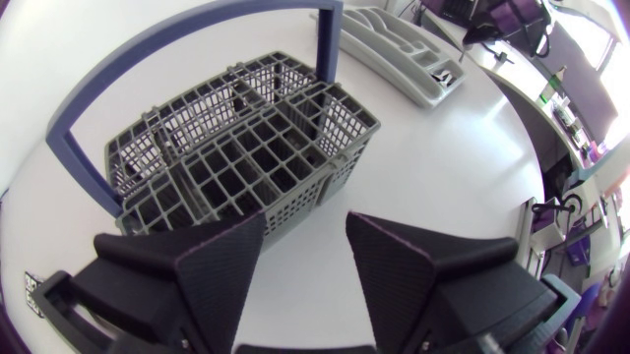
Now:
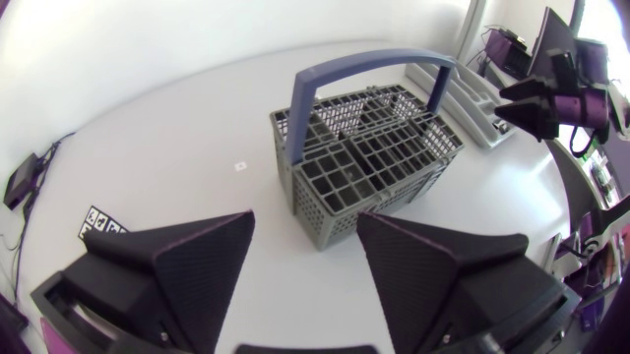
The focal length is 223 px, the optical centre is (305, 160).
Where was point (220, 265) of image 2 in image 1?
on the gripper
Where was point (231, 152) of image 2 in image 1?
hidden
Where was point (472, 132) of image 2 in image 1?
[406, 90]
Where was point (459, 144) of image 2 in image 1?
[371, 122]
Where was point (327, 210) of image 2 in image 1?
hidden
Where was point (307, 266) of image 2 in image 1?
hidden
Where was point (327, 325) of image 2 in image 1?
out of view
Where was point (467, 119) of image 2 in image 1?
[396, 75]
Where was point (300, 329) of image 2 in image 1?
out of view
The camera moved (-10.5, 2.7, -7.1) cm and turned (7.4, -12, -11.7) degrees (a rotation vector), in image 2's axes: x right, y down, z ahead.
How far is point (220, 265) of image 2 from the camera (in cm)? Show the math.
Same point in image 1: it moves with the camera, so can't triangulate
Depth ≈ 6.0 cm
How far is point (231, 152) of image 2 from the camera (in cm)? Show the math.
Same point in image 1: hidden, so can't triangulate
Depth ≈ 37.3 cm
